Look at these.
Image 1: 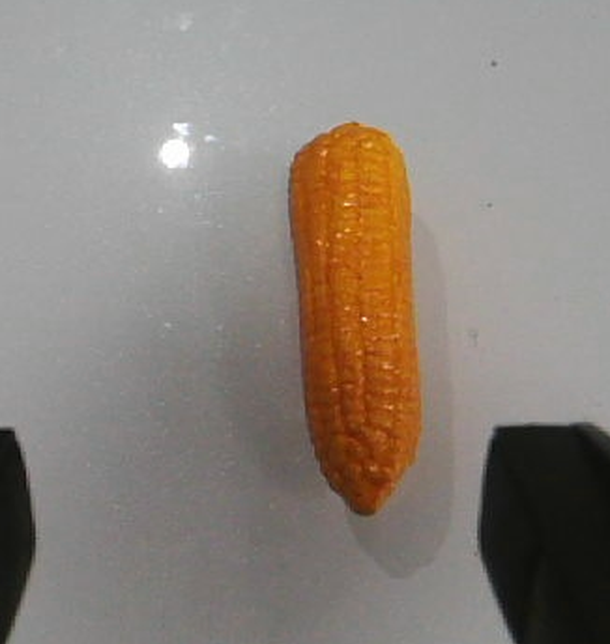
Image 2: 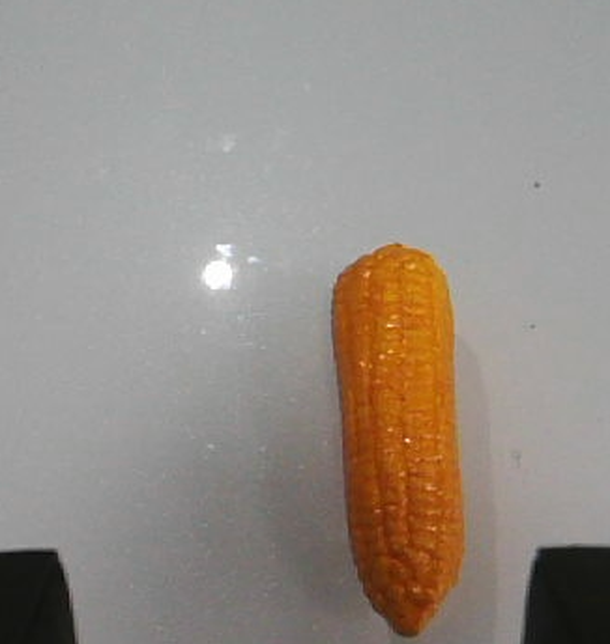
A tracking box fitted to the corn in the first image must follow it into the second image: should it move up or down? down
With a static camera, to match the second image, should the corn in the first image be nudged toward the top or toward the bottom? toward the bottom
